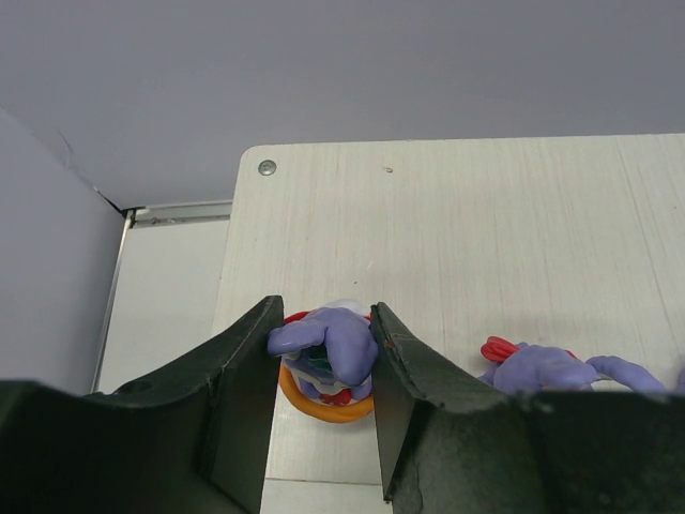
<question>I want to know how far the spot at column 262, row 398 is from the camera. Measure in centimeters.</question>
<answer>11.1 cm</answer>
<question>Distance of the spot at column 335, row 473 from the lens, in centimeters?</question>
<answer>19.6 cm</answer>
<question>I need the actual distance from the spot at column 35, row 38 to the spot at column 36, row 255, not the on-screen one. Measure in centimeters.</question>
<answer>25.9 cm</answer>
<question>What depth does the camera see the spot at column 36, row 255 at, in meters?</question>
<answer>0.526 m</answer>
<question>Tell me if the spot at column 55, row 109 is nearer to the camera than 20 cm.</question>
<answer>no</answer>
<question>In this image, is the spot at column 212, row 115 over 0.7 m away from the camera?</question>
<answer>no</answer>
